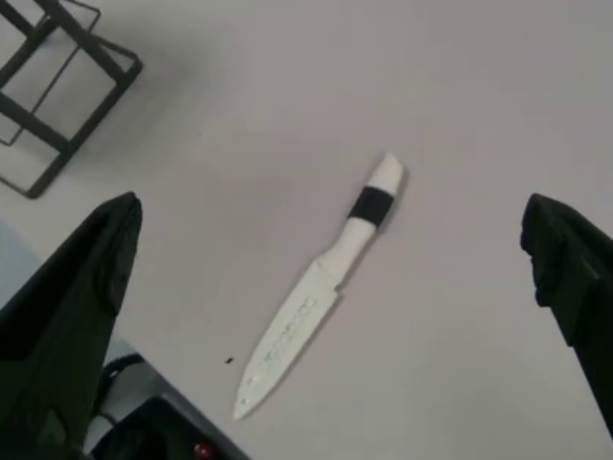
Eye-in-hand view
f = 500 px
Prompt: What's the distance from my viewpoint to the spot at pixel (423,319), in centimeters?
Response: 32.9 cm

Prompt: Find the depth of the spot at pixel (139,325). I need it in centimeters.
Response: 36.8 cm

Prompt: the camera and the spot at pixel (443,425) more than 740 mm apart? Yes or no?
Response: no

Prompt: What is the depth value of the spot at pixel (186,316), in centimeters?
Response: 36.3 cm

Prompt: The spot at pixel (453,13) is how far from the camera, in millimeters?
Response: 389 mm

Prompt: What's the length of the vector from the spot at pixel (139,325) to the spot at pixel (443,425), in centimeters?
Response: 22.1 cm

